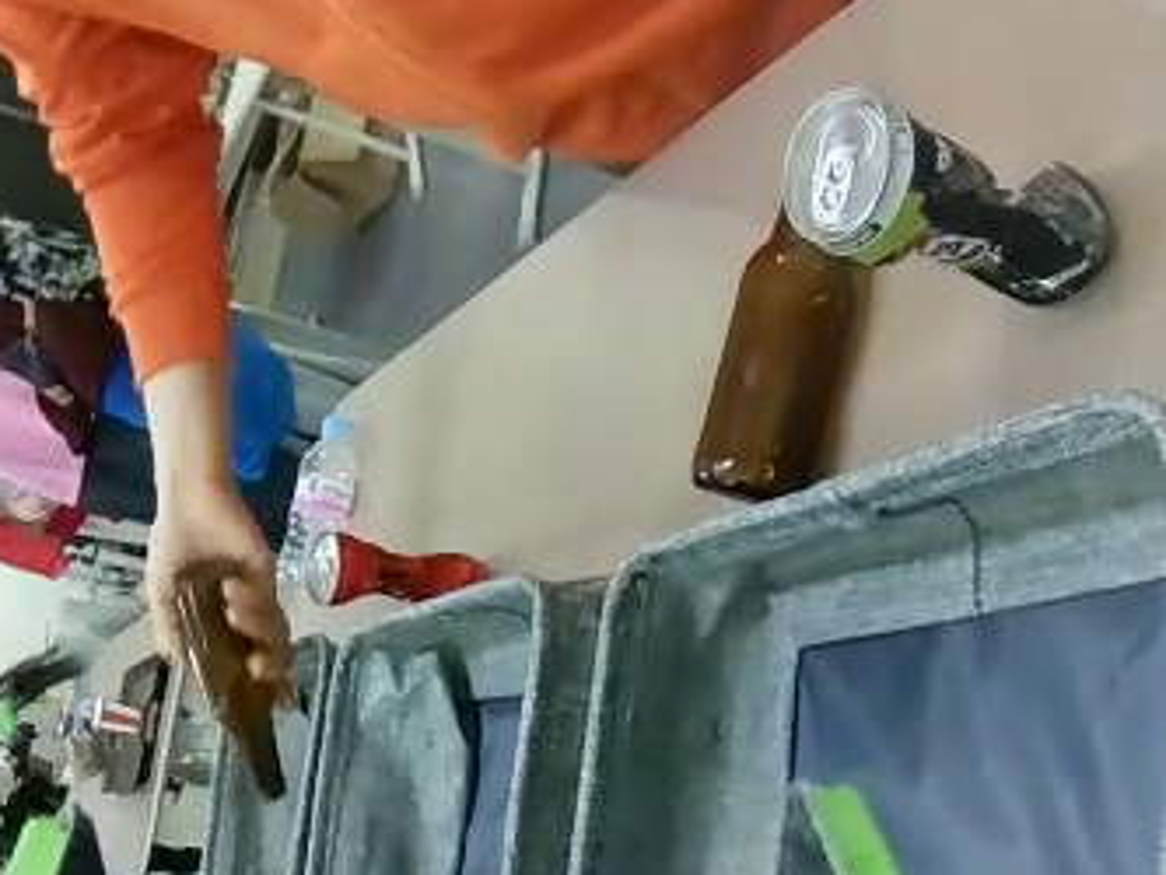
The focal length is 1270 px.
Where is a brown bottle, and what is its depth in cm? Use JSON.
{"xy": [779, 379], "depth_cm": 55.7}
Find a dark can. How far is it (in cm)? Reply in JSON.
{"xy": [880, 190], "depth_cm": 38.6}
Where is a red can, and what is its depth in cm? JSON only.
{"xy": [344, 572], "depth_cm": 85.8}
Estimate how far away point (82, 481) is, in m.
2.807
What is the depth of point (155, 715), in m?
2.430
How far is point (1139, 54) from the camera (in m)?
0.425
